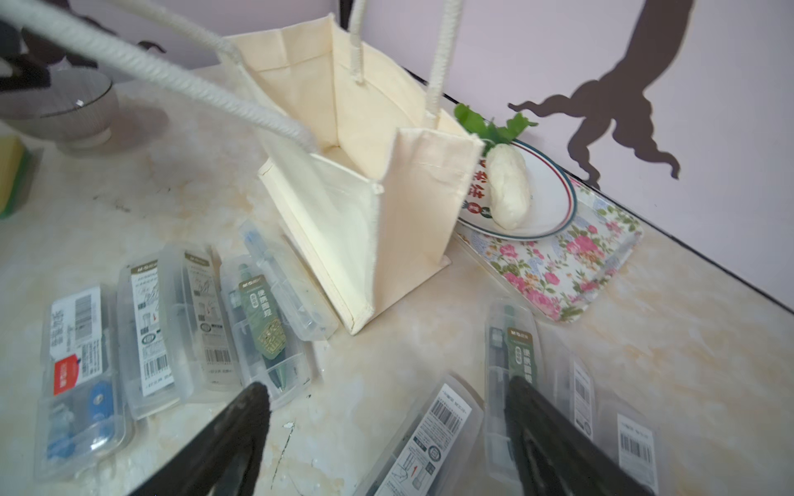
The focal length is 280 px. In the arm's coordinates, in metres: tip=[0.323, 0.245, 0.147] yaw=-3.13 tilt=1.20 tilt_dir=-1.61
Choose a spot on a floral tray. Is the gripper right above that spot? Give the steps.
Floral tray: at (571, 267)
Spot straight below the gripper: (360, 453)
Error right in the picture: about 0.224 m
Error up in the picture: about 0.163 m
Picture right, in the arm's axes = (cos(yaw), sin(yaw)) = (cos(-3.13), sin(-3.13)) = (-1.000, -0.012)
Picture up, in the arm's axes = (-sin(yaw), cos(yaw)) = (0.012, -1.000)
Move = error right * picture right + error up * picture up = 0.224 * (-1.000, -0.012) + 0.163 * (0.012, -1.000) = (-0.222, -0.166) m
Goal = tip + move = (0.323, 0.245) + (-0.222, -0.166) = (0.101, 0.079) m
Distance to move = sqrt((-0.222)^2 + (-0.166)^2) = 0.277 m
Lined up (within 0.02 m)? 0.277 >= 0.02, so no
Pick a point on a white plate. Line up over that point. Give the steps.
White plate: at (551, 193)
Spot straight below the gripper: (360, 453)
Error right in the picture: about 0.224 m
Error up in the picture: about 0.257 m
Picture right, in the arm's axes = (cos(yaw), sin(yaw)) = (cos(-3.13), sin(-3.13)) = (-1.000, -0.012)
Picture up, in the arm's axes = (-sin(yaw), cos(yaw)) = (0.012, -1.000)
Move = error right * picture right + error up * picture up = 0.224 * (-1.000, -0.012) + 0.257 * (0.012, -1.000) = (-0.221, -0.260) m
Goal = tip + move = (0.323, 0.245) + (-0.221, -0.260) = (0.102, -0.015) m
Distance to move = sqrt((-0.221)^2 + (-0.260)^2) = 0.341 m
Lined up before the move (within 0.02 m)? 0.341 >= 0.02, so no
